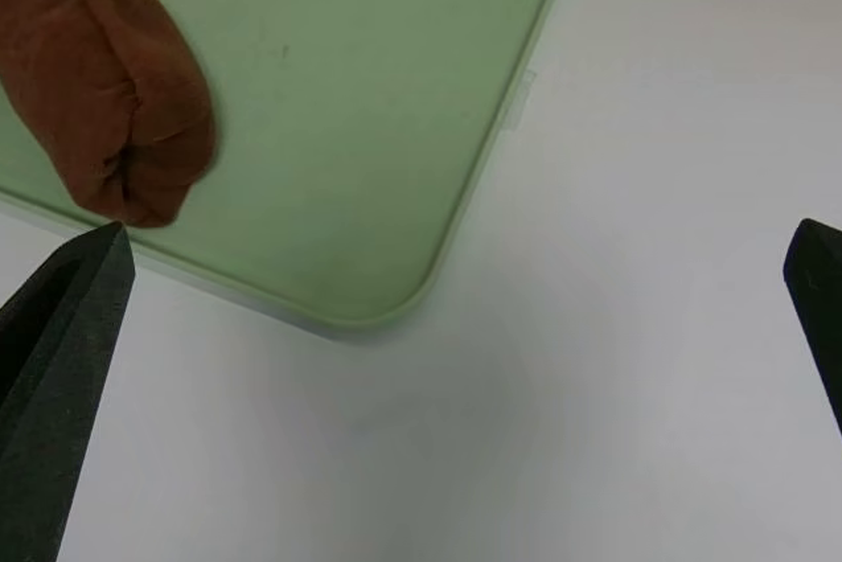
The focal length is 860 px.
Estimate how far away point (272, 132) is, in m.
0.376
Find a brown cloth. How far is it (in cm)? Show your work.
Pixel: (85, 44)
Opposite edges: (24, 121), (173, 25)
Size in pixels = sqrt((173 - 24)**2 + (121 - 25)**2) = 177 px
Actual size ~ 7.1 cm
Distance = focal length * actual size / size in pixels = 860 * 7.1 / 177 = 34.5 cm
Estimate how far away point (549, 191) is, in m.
0.352
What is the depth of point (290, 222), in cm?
36.1
